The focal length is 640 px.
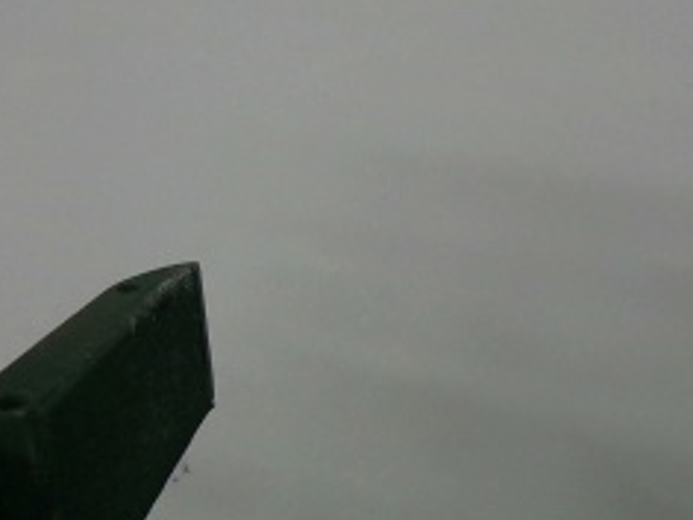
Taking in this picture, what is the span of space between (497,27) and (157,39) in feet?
0.37

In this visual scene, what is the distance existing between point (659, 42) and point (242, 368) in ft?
0.51

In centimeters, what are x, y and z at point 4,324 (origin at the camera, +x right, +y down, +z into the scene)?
(-7.7, 1.5, 15.9)

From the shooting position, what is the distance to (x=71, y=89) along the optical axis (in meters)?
0.21

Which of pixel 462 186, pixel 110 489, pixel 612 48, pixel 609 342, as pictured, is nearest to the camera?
pixel 110 489

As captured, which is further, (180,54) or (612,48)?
(180,54)

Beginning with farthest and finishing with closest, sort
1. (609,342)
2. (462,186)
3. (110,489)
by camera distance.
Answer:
(462,186) > (609,342) > (110,489)

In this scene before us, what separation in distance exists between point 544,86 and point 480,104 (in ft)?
0.07

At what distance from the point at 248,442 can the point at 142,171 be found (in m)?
0.09

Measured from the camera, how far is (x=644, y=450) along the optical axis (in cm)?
11.6

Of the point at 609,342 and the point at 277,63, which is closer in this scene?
the point at 609,342

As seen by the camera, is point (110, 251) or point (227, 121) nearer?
point (110, 251)

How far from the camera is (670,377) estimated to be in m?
0.12

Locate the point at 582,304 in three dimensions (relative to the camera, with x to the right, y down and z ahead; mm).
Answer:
(53, 10, 137)

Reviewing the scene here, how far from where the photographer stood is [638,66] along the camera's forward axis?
0.591 feet

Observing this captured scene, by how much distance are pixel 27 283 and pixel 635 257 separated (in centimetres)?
14.5

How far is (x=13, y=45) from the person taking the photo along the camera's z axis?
0.749 ft

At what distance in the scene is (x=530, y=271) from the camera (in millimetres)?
144

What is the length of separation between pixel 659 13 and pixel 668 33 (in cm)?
1.1

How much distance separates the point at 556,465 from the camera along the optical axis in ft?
0.39

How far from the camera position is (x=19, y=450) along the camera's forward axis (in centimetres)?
6.1

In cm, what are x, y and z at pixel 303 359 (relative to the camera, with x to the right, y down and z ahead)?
(-0.9, 2.1, 14.0)

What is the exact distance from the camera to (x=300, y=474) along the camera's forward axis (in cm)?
12.6
